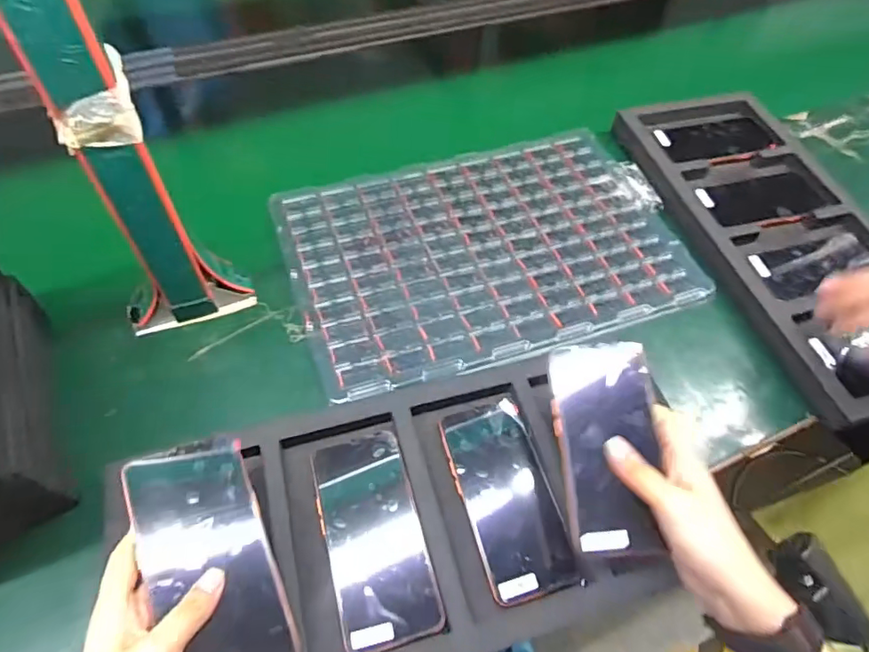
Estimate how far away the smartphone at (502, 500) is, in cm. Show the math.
Edge pixels: (478, 405), (543, 596)
Actual span across the view ≈ 17.2 cm
Span in the image = √((543 - 478)² + (596 - 405)²) = 202 px
Focal length ≈ 540 px
Distance from the camera = focal length × actual span / span in the image = 540 × 17.2 / 202 = 46.0 cm
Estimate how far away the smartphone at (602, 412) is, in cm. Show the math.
Edge pixels: (595, 345), (626, 556)
Actual span across the view ≈ 16.7 cm
Span in the image = √((626 - 595)² + (556 - 345)²) = 213 px
Distance from the camera = focal length × actual span / span in the image = 540 × 16.7 / 213 = 42.3 cm
